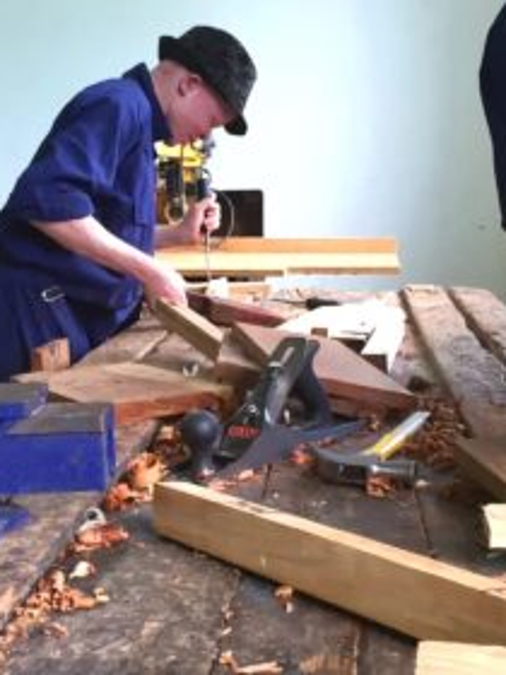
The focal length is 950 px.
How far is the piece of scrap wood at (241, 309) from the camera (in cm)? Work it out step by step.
Edges: (187, 295), (285, 320)
Real size ~ 23.3 cm
Size in pixels = sqrt((285 - 187)**2 + (320 - 295)**2) = 101 px
Depth = focal length * real size / size in pixels = 950 * 23.3 / 101 = 219.2 cm
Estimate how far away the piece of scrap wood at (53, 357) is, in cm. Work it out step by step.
Edges: (31, 355), (70, 355)
Real size ~ 7.5 cm
Size in pixels = 70 - 31 = 39 px
Depth = focal length * real size / size in pixels = 950 * 7.5 / 39 = 182.7 cm
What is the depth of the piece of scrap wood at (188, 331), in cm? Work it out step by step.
Edges: (149, 301), (219, 354)
Real size ~ 17.1 cm
Size in pixels = sqrt((219 - 149)**2 + (354 - 301)**2) = 88 px
Depth = focal length * real size / size in pixels = 950 * 17.1 / 88 = 184.6 cm
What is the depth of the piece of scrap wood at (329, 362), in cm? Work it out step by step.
Edges: (239, 323), (413, 407)
Real size ~ 28.8 cm
Size in pixels = sqrt((413 - 239)**2 + (407 - 323)**2) = 193 px
Depth = focal length * real size / size in pixels = 950 * 28.8 / 193 = 141.8 cm
